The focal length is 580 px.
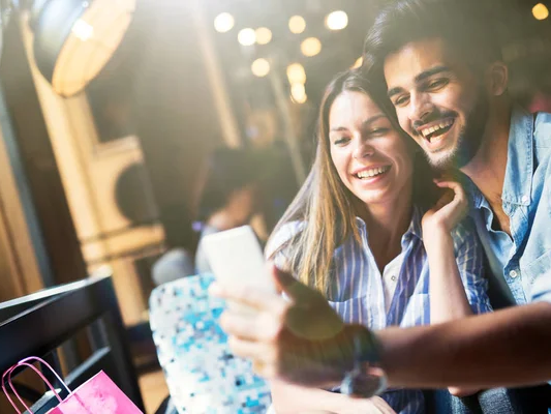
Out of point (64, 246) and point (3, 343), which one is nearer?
point (3, 343)

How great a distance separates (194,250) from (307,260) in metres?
0.38

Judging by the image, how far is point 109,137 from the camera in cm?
160

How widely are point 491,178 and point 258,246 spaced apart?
50cm

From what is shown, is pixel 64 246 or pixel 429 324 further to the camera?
pixel 64 246

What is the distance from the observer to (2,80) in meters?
1.81

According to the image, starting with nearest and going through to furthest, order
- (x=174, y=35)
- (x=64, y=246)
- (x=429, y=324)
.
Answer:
(x=429, y=324), (x=174, y=35), (x=64, y=246)

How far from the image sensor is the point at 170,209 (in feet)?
5.00

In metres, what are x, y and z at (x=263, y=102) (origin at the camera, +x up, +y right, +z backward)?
(0.25, -0.03, -1.38)

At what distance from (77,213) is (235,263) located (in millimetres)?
862

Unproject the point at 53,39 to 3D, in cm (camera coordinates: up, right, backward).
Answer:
(43, -58, -151)

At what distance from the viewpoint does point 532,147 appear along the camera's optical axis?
45.6 inches

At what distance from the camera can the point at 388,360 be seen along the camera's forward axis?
0.93 metres

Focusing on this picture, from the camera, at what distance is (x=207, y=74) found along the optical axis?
1.42m

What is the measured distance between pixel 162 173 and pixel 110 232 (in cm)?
30

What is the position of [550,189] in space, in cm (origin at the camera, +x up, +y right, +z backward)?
(3, 54, -113)

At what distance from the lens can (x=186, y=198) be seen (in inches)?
58.4

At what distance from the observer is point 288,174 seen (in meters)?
1.35

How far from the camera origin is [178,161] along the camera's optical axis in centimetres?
147

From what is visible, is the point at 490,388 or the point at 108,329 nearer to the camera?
the point at 490,388

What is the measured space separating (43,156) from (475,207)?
1354 millimetres

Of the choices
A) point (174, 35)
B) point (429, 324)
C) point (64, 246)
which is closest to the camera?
point (429, 324)

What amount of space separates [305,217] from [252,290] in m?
0.36
